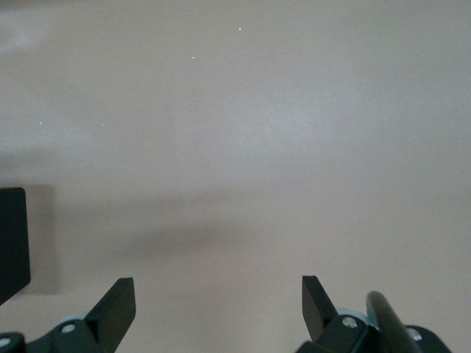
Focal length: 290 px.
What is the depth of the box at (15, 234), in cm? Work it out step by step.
True span ≈ 22.1 cm
Edge pixels: (15, 187), (15, 294)
Apparent span = 294 - 187 = 107 px
Depth = focal length * true span / apparent span = 290 * 22.1 / 107 = 59.9 cm
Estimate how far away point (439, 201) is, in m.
0.612
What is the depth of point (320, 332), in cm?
11.5
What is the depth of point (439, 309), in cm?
63.3
